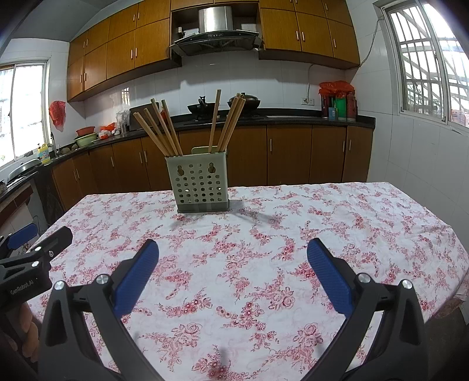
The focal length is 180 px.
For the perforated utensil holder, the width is 0.129 meters.
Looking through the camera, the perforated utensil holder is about 0.396 meters away.
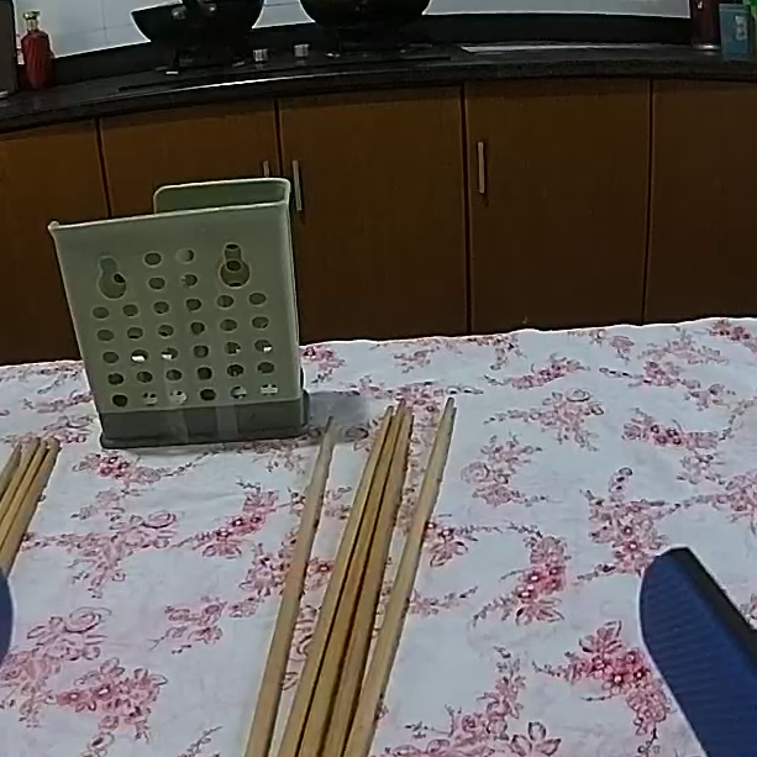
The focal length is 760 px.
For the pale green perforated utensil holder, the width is 0.130 meters.
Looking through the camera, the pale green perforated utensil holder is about 0.417 meters away.
